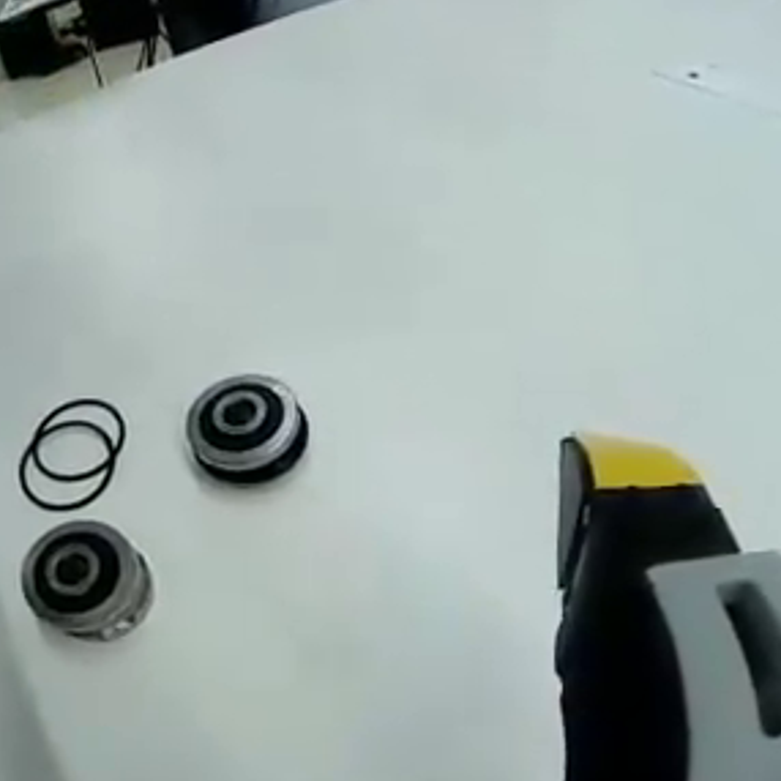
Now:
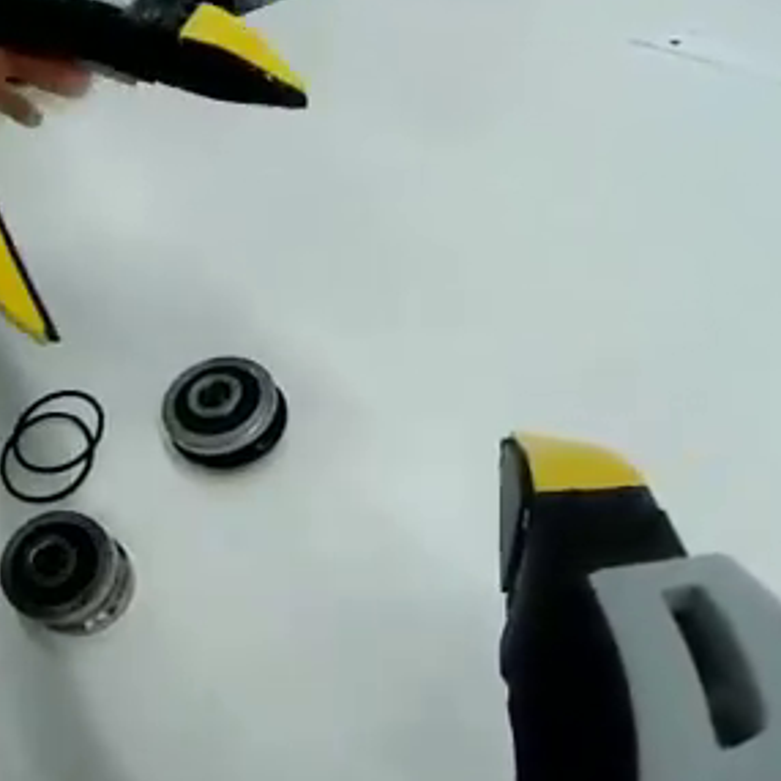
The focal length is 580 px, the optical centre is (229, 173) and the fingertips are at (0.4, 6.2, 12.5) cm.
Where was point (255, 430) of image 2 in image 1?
[277, 447]
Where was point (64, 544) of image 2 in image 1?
[86, 553]
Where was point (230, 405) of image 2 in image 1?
[254, 423]
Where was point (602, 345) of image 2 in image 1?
[617, 371]
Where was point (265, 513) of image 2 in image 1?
[287, 529]
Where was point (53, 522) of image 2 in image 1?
[75, 531]
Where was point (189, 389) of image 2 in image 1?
[214, 405]
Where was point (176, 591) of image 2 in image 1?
[196, 603]
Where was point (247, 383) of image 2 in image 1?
[270, 401]
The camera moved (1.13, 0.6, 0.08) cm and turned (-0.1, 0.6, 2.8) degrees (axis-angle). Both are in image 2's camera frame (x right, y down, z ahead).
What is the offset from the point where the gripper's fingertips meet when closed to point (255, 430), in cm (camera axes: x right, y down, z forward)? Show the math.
Same point in image 1: (277, 447)
Lens distortion: too large to triangulate
Estimated depth ≈ 18.2 cm
Right of the camera ≈ 0.9 cm
Down from the camera ≈ 8.6 cm
From the fingertips = (right, down, depth) - fingertips = (0.9, 8.6, 18.2) - (0.4, 6.2, 12.5) = (0.5, 2.4, 5.7) cm
Between the fingers? no
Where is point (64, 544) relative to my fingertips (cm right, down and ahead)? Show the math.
Same point in image 1: (86, 553)
Lens distortion: too large to triangulate
Estimated depth ≈ 15.2 cm
Right of the camera ≈ -5.3 cm
Down from the camera ≈ 11.8 cm
From the fingertips = (right, down, depth) - fingertips = (-5.3, 11.8, 15.2) - (0.4, 6.2, 12.5) = (-5.7, 5.6, 2.7) cm
Between the fingers? no
